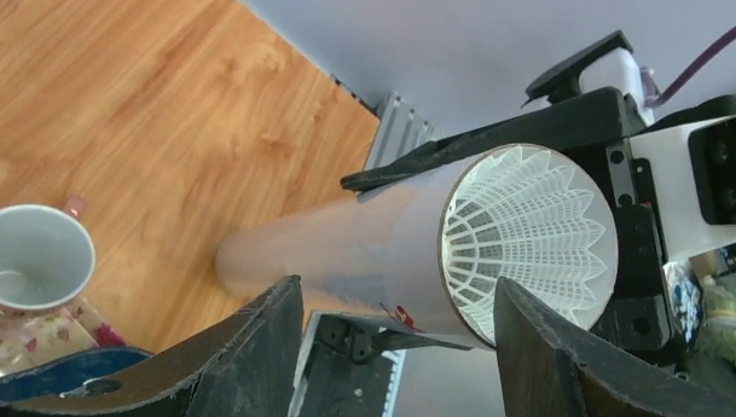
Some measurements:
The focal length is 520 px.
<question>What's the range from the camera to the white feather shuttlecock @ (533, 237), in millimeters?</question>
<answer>169</answer>
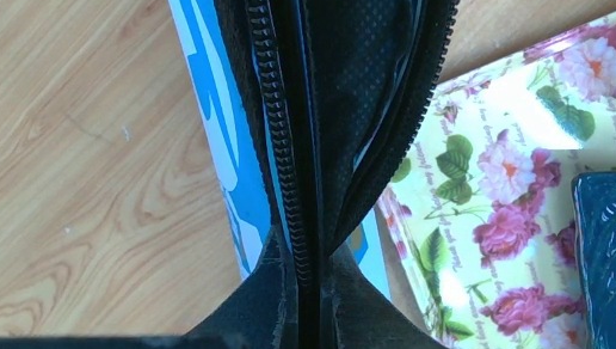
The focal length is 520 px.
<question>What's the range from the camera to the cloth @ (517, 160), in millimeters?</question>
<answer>267</answer>
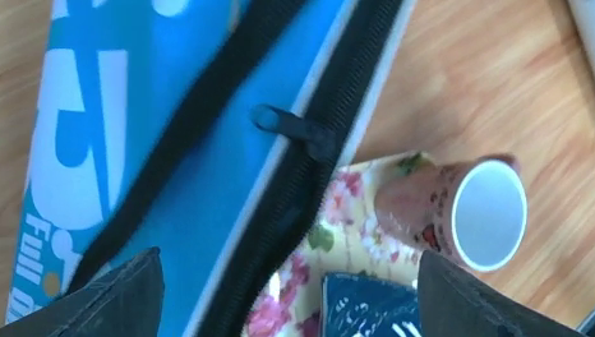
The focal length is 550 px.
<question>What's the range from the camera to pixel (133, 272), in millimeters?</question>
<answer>120</answer>
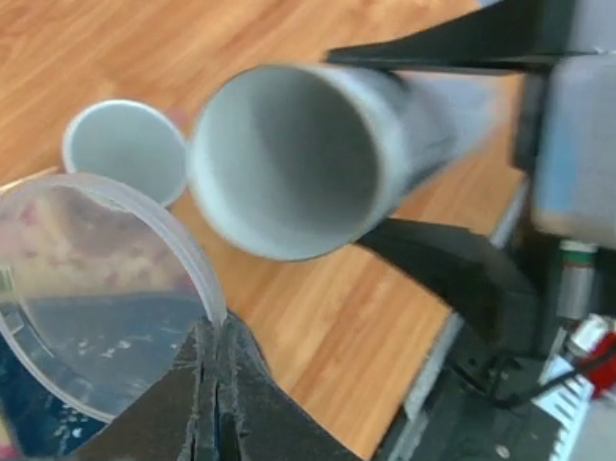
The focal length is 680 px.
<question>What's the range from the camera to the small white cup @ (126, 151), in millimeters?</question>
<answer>385</answer>
